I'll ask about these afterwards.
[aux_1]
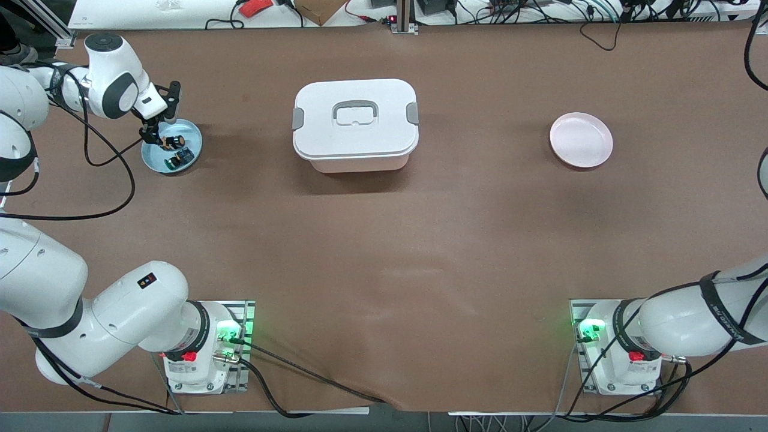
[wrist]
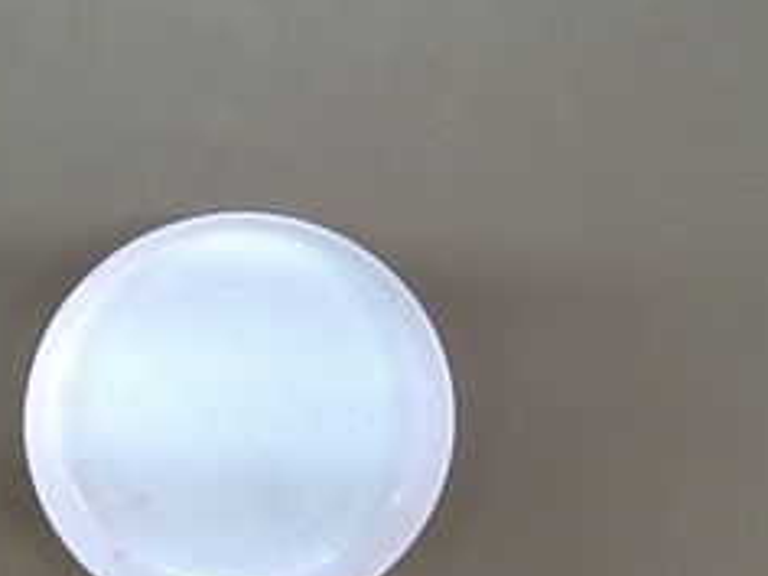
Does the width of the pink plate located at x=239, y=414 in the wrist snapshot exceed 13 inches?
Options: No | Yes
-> No
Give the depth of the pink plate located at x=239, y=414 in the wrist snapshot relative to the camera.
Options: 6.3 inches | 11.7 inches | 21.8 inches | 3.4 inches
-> 21.8 inches
